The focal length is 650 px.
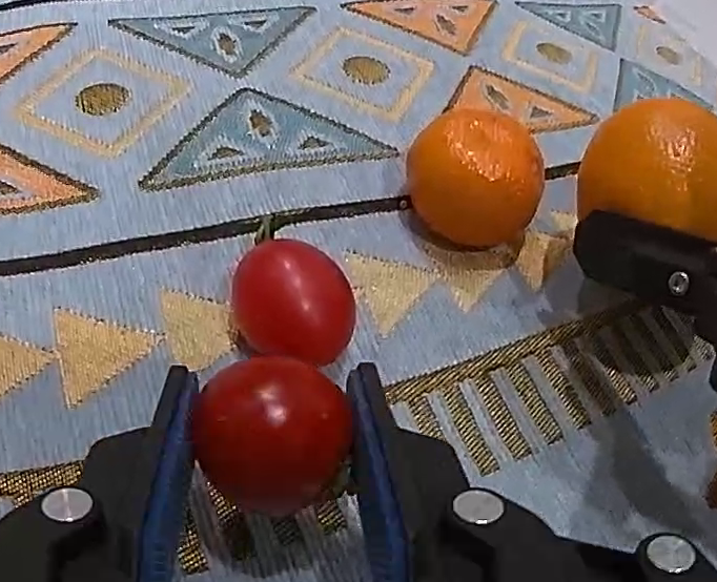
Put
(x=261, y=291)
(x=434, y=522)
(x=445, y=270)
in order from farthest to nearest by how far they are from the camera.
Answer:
1. (x=445, y=270)
2. (x=261, y=291)
3. (x=434, y=522)

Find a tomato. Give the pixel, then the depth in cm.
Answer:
[271,433], 10.5 cm

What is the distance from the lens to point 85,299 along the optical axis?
153 mm

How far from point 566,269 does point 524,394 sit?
0.052m

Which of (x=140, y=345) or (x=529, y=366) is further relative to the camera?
(x=529, y=366)

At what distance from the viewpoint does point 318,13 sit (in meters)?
0.253

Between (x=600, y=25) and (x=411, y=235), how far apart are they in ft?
0.692

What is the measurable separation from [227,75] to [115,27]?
0.050m

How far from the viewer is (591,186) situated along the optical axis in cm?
16.7

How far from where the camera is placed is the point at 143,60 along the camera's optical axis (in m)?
0.211

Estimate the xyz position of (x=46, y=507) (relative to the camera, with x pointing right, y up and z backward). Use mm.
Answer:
(-39, -29, -74)

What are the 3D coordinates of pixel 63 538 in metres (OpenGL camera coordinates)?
(-0.035, -0.031, -0.069)

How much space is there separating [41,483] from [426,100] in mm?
185

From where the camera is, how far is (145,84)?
20.5cm

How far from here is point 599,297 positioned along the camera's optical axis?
197 mm

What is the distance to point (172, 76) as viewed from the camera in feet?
0.690

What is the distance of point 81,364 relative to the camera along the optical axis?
0.143 metres

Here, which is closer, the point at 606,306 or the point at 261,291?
the point at 261,291
